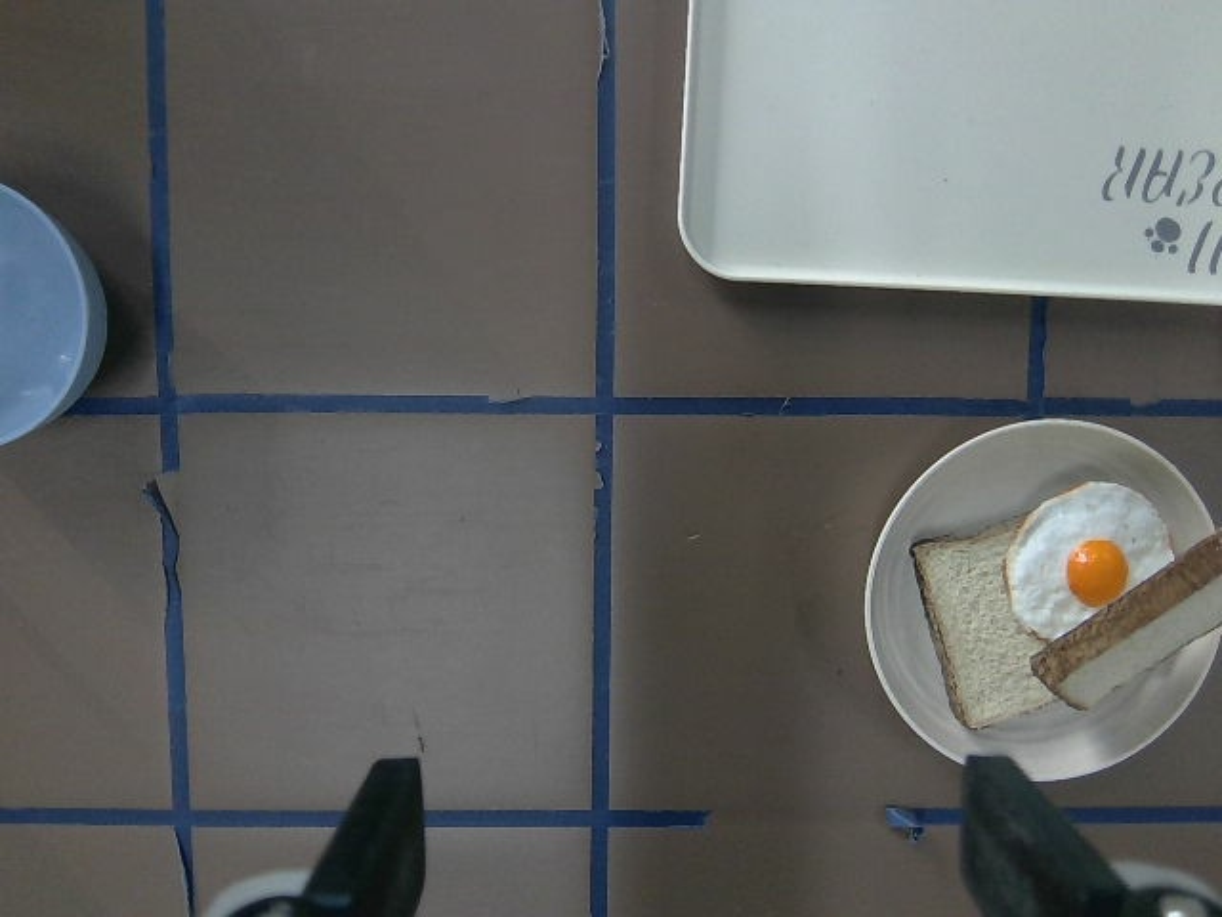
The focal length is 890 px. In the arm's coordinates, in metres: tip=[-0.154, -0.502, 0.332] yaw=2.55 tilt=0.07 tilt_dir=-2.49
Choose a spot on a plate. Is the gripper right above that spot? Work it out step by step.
Plate: pixel (1016, 467)
Where the gripper would land: (629, 538)
Gap right in the image ~ 0.213 m
Gap up in the image ~ 0.037 m
Image right, in the arm's axes = (cos(yaw), sin(yaw)) = (cos(2.55), sin(2.55)) = (-0.830, 0.558)
Image up, in the arm's axes = (-sin(yaw), cos(yaw)) = (-0.558, -0.830)
Move = gap right * image right + gap up * image up = 0.213 * (-0.830, 0.558) + 0.037 * (-0.558, -0.830) = (-0.197, 0.088) m
New position = tip + move = (-0.154, -0.502) + (-0.197, 0.088) = (-0.351, -0.414) m
Distance to move = sqrt((-0.197)**2 + 0.088**2) = 0.216 m
Lined up (within 0.02 m)? 0.216 >= 0.02, so no
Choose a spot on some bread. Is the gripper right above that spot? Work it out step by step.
Bread: pixel (1169, 610)
Where the gripper would land: (629, 538)
Gap right in the image ~ 0.270 m
Gap up in the image ~ -0.034 m
Image right, in the arm's axes = (cos(yaw), sin(yaw)) = (cos(2.55), sin(2.55)) = (-0.830, 0.558)
Image up, in the arm's axes = (-sin(yaw), cos(yaw)) = (-0.558, -0.830)
Move = gap right * image right + gap up * image up = 0.270 * (-0.830, 0.558) + (-0.034) * (-0.558, -0.830) = (-0.205, 0.179) m
New position = tip + move = (-0.154, -0.502) + (-0.205, 0.179) = (-0.359, -0.323) m
Distance to move = sqrt((-0.205)**2 + 0.179**2) = 0.272 m
Lined up (within 0.02 m)? 0.272 >= 0.02, so no
